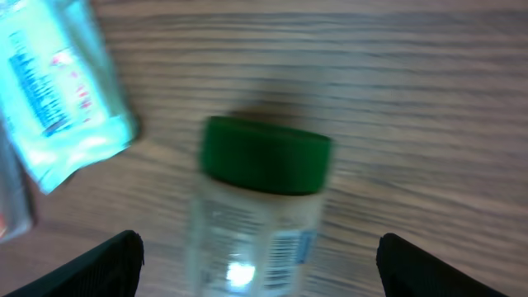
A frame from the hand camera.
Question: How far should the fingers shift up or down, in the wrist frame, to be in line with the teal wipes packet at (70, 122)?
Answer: It's 2.1 centimeters up.

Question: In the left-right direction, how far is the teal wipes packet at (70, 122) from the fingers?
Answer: 11.0 centimeters to the left, approximately.

